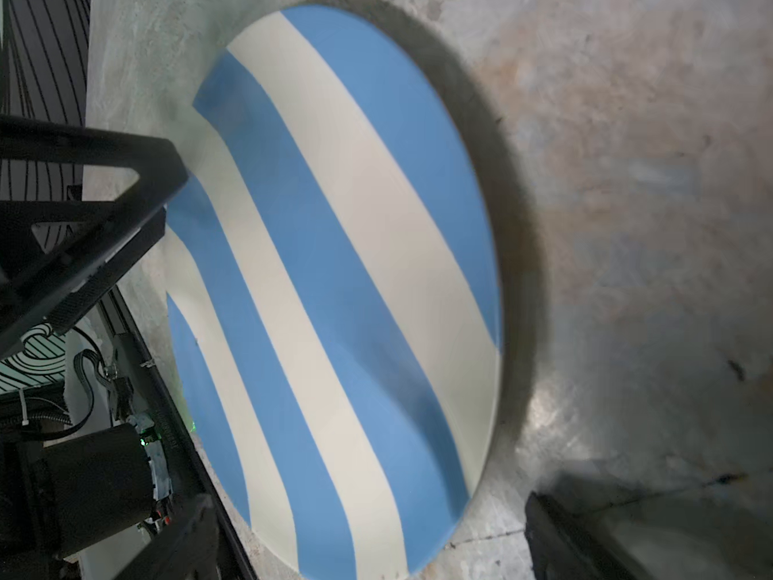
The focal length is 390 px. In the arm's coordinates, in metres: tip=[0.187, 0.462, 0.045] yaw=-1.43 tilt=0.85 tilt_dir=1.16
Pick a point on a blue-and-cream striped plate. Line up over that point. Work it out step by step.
Blue-and-cream striped plate: pixel (335, 316)
Where the gripper would land: (430, 472)
Gap right in the image ≈ -0.038 m
Gap up in the image ≈ 0.041 m
Image right, in the arm's axes = (cos(yaw), sin(yaw)) = (cos(-1.43), sin(-1.43)) = (0.140, -0.990)
Image up, in the arm's axes = (-sin(yaw), cos(yaw)) = (0.990, 0.140)
Move = gap right × image right + gap up × image up = -0.038 × (0.140, -0.990) + 0.041 × (0.990, 0.140) = (0.035, 0.043) m
Target = tip + move = (0.187, 0.462) + (0.035, 0.043) = (0.222, 0.505) m
Length of the move = √(0.035² + 0.043²) = 0.055 m
Lined up to begin with (within 0.02 m)? 0.055 ≥ 0.02, so no
